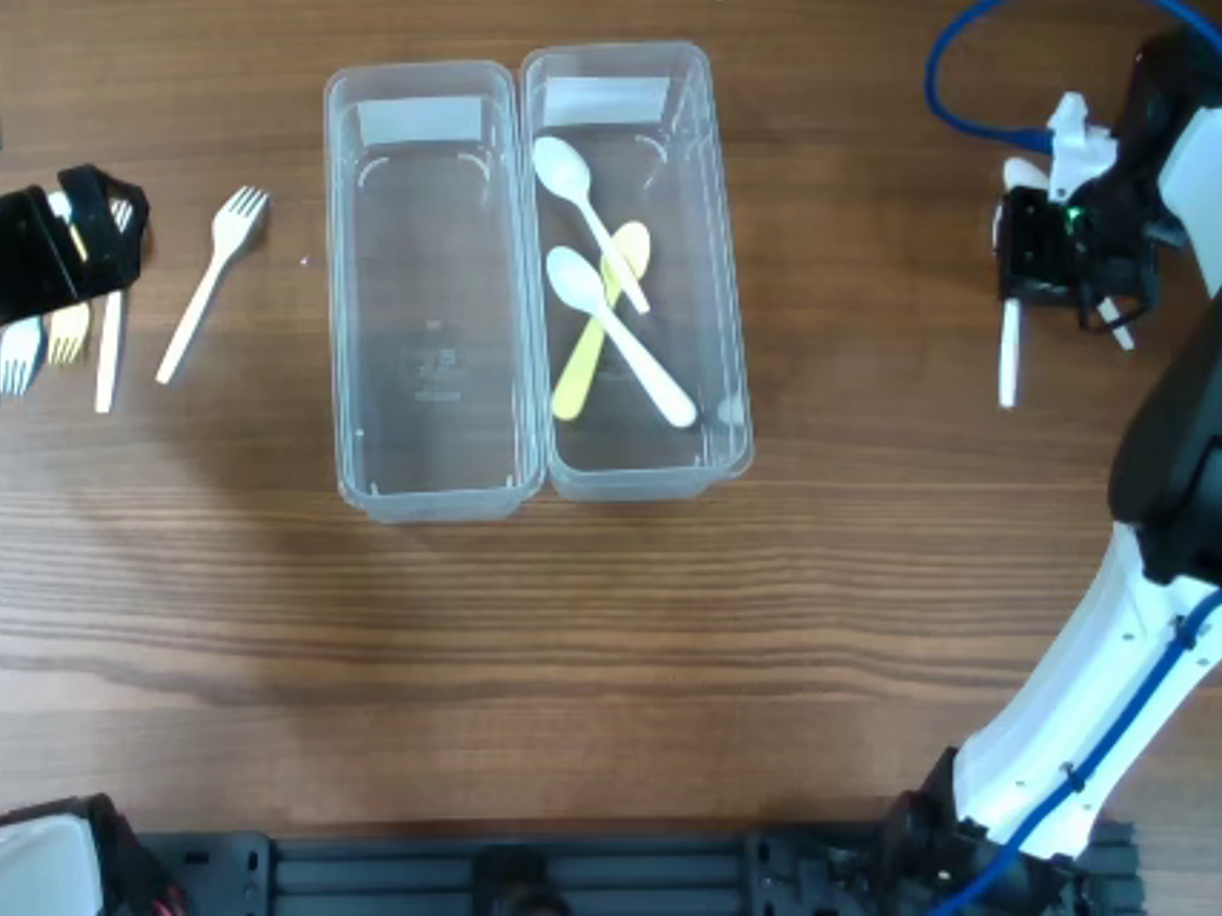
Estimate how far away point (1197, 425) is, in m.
0.531
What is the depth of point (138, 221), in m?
0.746
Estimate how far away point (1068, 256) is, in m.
0.840
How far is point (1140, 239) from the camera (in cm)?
78.3
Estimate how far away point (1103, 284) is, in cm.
85.9
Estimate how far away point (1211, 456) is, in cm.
53.5
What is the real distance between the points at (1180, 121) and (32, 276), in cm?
61.4
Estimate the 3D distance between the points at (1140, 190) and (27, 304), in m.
0.635
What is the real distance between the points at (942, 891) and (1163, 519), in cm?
26.5
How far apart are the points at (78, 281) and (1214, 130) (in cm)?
58.9
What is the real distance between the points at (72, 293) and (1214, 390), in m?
0.535
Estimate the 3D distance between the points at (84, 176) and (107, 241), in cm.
3.6
